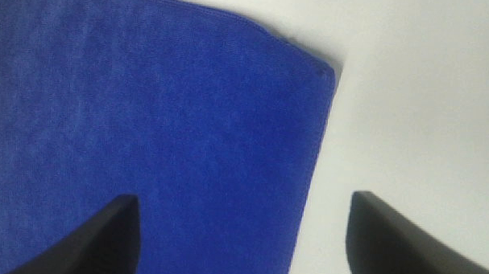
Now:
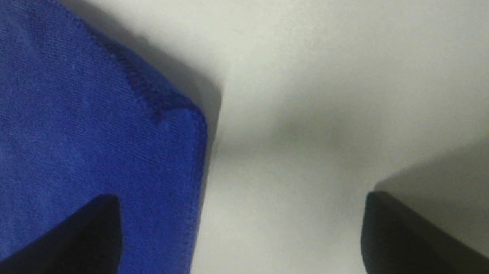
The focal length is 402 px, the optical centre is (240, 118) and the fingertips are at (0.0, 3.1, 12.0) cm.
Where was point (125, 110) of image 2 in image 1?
[277, 81]
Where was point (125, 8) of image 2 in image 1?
[283, 21]
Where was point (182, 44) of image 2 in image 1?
[320, 39]
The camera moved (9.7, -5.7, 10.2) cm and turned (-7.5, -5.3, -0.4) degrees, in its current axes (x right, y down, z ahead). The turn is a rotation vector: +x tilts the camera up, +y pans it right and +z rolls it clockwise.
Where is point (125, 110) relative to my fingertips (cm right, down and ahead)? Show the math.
Same point in image 1: (277, 81)
Lens distortion: small
Corrected for the turn = (277, 81) rotated by (7.5, 5.3, 0.4) degrees = (317, 26)
Disparity in x = 317 - 125 = 192 px
Pixels from centre = 317 - 240 = 77 px
Depth = (focal length × move right - pixels from centre × move ahead) / disparity = (402 × 9.7 - 77 × 10.2) / 192 = (3899.4 - 785.4) / 192 = 3114 / 192 = 16.2 cm
Right of the camera = (x - centre x) × depth / focal length = (125 - 240) × 16.2 / 402 = -4.6 cm
Down from the camera = (y - centre y) × depth / focal length = (110 - 118) × 16.2 / 402 = -0.3 cm
Offset = (right, down, depth) - fingertips = (-4.6, -0.3, 16.2) - (0.0, 3.1, 12.0) = (-4.6, -3.4, 4.2) cm
Between the fingers? no
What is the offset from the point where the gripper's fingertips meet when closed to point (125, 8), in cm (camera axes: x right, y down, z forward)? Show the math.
Same point in image 1: (283, 21)
Lens distortion: small
Corrected for the turn = (283, 21) rotated by (7.5, 5.3, 0.4) degrees = (325, -38)
Disparity in x = 325 - 125 = 200 px
Pixels from centre = 325 - 240 = 85 px
Depth = (focal length × move right - pixels from centre × move ahead) / disparity = (402 × 9.7 - 85 × 10.2) / 200 = (3899.4 - 867) / 200 = 3032.4 / 200 = 15.2 cm
Right of the camera = (x - centre x) × depth / focal length = (125 - 240) × 15.2 / 402 = -4.3 cm
Down from the camera = (y - centre y) × depth / focal length = (8 - 118) × 15.2 / 402 = -4.2 cm
Offset = (right, down, depth) - fingertips = (-4.3, -4.2, 15.2) - (0.0, 3.1, 12.0) = (-4.3, -7.3, 3.2) cm
Between the fingers? no
